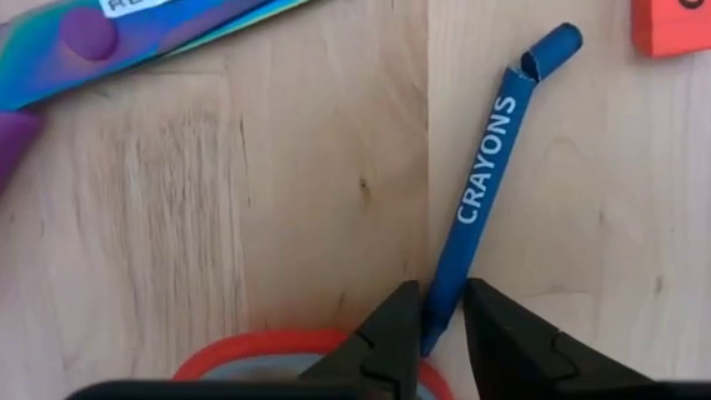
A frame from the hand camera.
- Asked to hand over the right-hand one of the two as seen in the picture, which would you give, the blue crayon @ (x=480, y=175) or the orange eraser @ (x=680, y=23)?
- The orange eraser
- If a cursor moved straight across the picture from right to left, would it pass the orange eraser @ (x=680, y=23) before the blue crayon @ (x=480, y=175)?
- Yes
